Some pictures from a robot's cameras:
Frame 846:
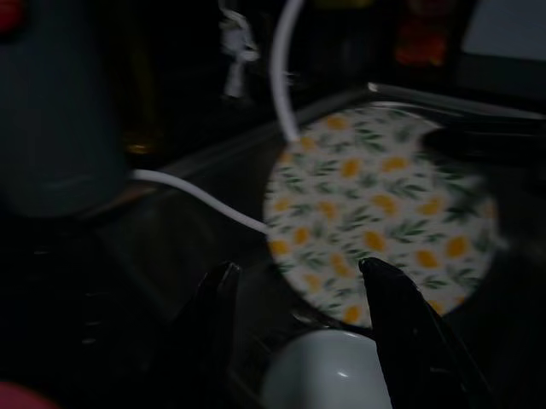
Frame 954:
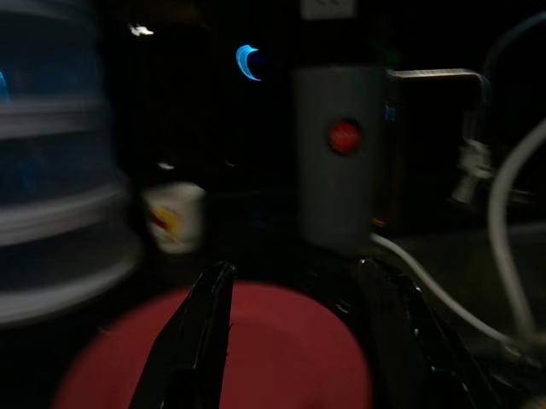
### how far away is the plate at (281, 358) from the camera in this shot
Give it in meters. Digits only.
0.288

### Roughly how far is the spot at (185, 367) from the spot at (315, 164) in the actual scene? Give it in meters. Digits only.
0.414

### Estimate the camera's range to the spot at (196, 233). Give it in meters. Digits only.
0.502

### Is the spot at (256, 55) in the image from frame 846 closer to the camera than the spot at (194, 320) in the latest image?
Nope

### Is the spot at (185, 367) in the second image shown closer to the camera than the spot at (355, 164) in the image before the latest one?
Yep

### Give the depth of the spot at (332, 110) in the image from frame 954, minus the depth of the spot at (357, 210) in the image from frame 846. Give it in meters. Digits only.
0.137

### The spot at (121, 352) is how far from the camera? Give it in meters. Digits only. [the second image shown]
0.281

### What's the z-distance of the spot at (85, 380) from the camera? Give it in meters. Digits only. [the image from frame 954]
0.249

